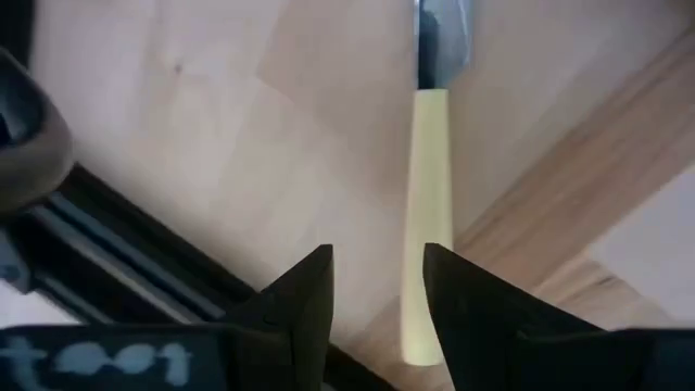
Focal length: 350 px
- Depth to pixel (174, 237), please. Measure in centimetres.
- 17.4 centimetres.
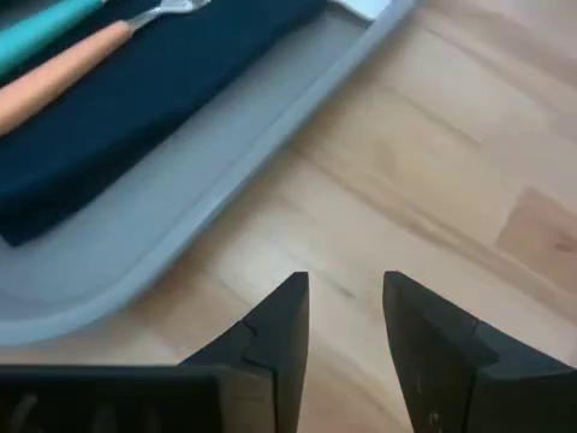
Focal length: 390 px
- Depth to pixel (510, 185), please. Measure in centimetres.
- 20.7 centimetres.
